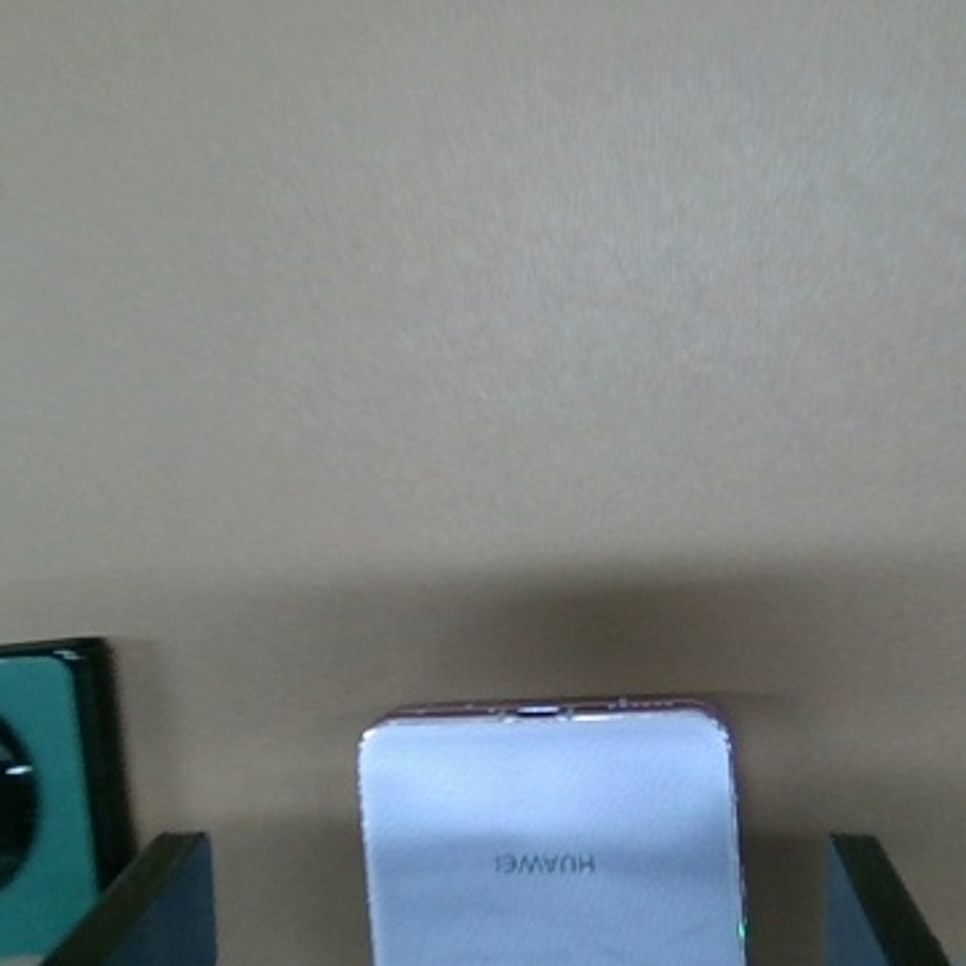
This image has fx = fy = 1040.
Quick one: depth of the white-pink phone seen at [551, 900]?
18.7 centimeters
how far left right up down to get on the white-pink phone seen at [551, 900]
Right 0.4 centimeters; down 1.8 centimeters
